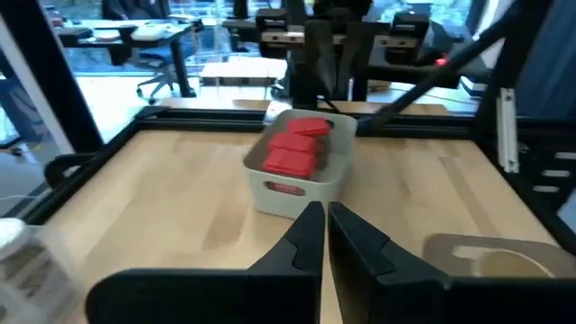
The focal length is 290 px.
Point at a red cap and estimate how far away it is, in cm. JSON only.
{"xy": [310, 126], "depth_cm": 47.0}
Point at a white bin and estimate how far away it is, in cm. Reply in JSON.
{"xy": [276, 202], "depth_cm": 40.4}
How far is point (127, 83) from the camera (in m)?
3.232
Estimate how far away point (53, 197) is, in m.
0.441
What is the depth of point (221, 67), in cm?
313.2
